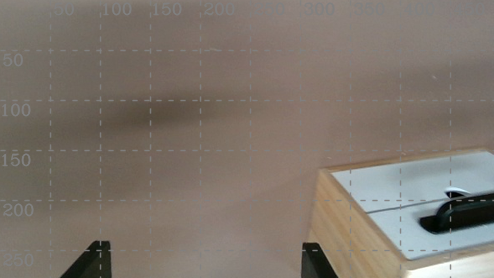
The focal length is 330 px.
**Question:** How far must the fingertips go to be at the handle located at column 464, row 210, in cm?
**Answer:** 39.1 cm

